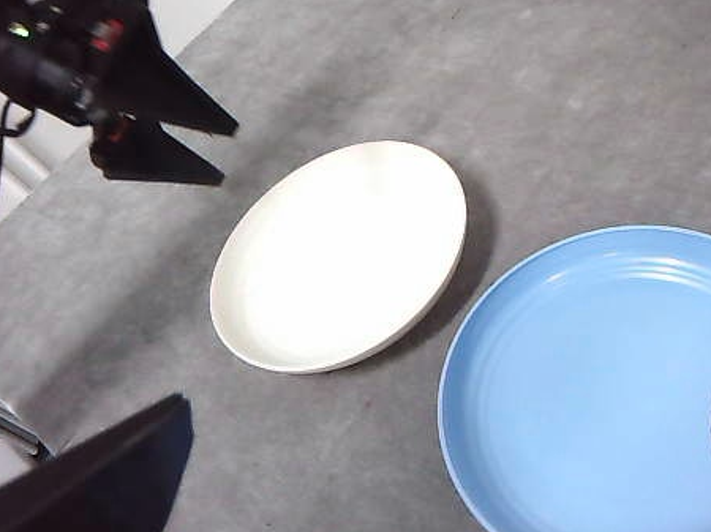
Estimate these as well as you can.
left/right shift for the white plate at [346, 253] (millimeters; use signs: + is left) = +77
the blue plate at [588, 365] depth from viewpoint (millimeters) = 394
the white plate at [346, 253] forward offset from the fingertips along the approach axis (millimeters) = 382
the blue plate at [588, 365] offset left or right of the fingertips (millimeters; count left as positive) = -75
